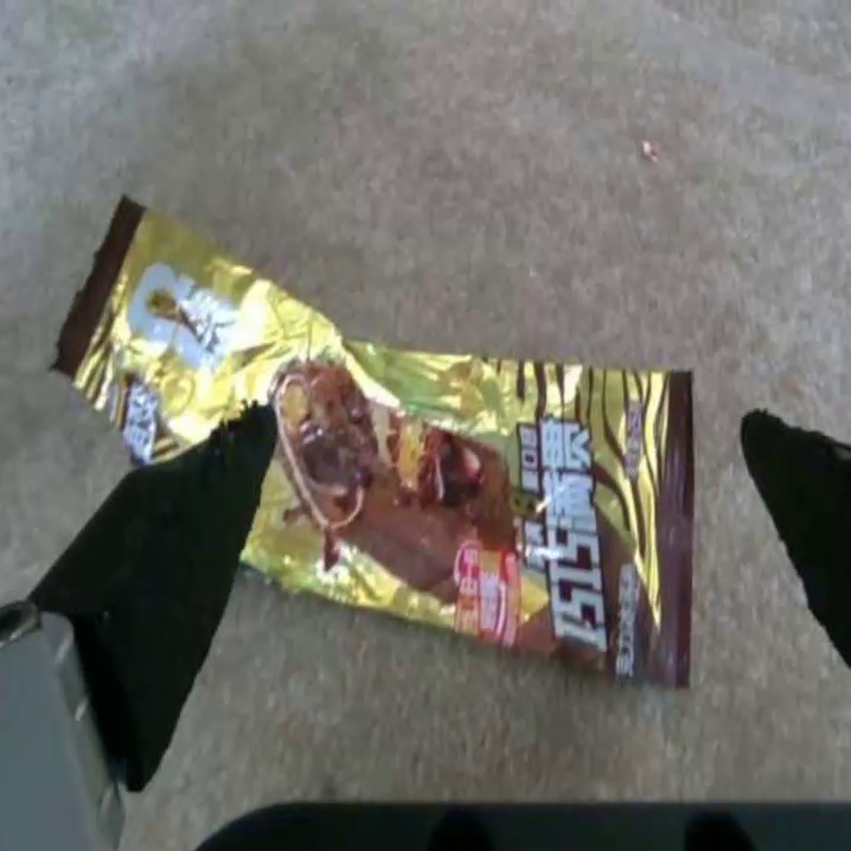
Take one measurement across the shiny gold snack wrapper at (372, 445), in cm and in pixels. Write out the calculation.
Physical size ≈ 20.6 cm
Edges: (59, 348), (692, 545)
Apparent size = √((692 − 59)² + (545 − 348)²) = 663 px
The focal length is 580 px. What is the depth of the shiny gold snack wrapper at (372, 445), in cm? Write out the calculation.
Depth = focal length × physical size / apparent size = 580 × 20.6 / 663 = 18.0 cm
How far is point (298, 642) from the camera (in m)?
0.178
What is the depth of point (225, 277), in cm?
19.5
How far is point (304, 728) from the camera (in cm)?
16.7
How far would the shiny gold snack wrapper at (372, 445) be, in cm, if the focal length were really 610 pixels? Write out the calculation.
Depth = focal length × physical size / apparent size = 610 × 20.6 / 663 = 19.0 cm
